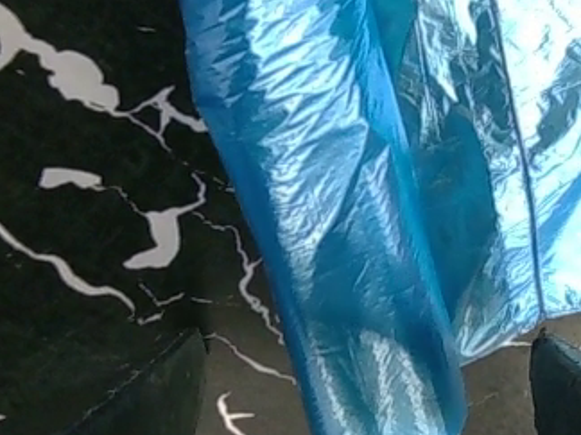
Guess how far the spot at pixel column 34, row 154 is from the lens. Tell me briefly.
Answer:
Estimated at 13.7cm.
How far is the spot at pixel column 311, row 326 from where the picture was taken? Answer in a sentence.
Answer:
It's 11.4cm away.
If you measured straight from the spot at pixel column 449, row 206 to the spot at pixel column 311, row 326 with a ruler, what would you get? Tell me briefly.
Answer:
4.3cm
